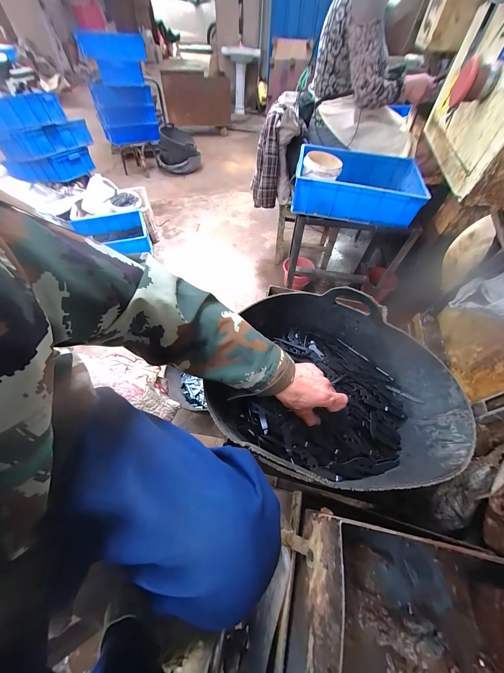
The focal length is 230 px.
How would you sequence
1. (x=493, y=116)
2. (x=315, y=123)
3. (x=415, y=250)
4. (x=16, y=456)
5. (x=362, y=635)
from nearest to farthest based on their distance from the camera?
(x=16, y=456) → (x=493, y=116) → (x=362, y=635) → (x=315, y=123) → (x=415, y=250)

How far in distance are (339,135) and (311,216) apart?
0.479m

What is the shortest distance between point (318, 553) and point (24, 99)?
2.938m

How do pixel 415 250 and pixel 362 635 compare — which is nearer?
pixel 362 635

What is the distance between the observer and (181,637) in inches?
17.29

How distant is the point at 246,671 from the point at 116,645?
22.0 cm

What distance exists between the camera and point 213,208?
2.532 meters

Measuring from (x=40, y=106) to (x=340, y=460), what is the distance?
292.0 centimetres

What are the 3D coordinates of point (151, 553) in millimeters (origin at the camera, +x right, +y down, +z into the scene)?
(-83, 179, 192)

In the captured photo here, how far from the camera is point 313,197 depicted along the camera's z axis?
0.967m

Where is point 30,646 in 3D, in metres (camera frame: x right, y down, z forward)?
(-0.201, 0.282, 0.212)

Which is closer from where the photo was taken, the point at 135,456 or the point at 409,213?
the point at 135,456

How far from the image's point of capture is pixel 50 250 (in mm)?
189

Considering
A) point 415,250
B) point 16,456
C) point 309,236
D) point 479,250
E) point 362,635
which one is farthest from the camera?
point 309,236

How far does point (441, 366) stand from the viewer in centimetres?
43.1

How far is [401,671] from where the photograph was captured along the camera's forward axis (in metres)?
0.301

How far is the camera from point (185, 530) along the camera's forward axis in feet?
0.652

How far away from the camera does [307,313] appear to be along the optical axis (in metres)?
0.556

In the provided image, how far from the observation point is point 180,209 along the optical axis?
8.216ft

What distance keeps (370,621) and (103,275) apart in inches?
21.30

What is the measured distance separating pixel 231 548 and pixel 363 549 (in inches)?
11.79

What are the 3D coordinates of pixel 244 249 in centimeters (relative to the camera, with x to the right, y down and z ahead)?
(-6.4, -76.5, 205.6)

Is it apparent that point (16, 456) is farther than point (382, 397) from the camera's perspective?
No
